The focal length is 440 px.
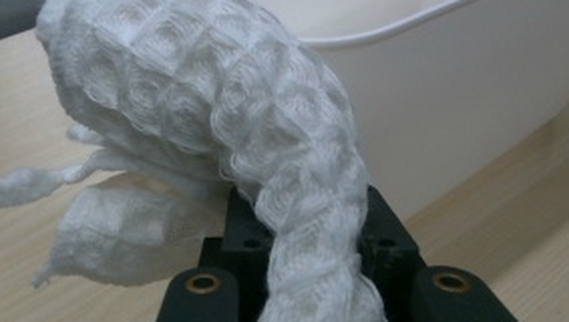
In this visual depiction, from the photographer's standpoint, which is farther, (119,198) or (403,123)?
(403,123)

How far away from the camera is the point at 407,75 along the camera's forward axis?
6.28 inches

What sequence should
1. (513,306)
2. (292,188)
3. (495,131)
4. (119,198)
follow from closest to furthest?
(292,188) → (119,198) → (513,306) → (495,131)

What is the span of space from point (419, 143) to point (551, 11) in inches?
3.24

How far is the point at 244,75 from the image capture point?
0.256ft

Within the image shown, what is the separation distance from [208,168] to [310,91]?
30 mm

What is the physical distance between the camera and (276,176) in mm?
81

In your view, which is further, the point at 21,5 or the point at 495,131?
the point at 21,5

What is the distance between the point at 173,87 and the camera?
0.08 metres

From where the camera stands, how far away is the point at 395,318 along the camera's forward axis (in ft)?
0.27

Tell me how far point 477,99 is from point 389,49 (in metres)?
0.10

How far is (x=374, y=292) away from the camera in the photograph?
2.90 inches

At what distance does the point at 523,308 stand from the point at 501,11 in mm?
144

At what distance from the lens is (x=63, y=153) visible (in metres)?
0.31

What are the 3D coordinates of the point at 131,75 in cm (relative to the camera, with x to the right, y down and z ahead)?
(-3.0, -1.6, 8.4)

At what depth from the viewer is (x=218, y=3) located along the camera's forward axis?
0.08m

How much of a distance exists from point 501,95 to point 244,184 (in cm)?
18.8

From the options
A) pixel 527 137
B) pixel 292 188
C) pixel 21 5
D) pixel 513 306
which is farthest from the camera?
pixel 21 5

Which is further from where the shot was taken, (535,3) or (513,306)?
(513,306)

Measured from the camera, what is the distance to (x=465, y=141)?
0.770 ft

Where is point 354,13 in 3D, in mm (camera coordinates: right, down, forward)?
(56, -119, 363)

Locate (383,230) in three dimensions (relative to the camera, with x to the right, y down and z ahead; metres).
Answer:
(0.019, 0.014, 0.087)

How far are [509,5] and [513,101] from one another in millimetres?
80
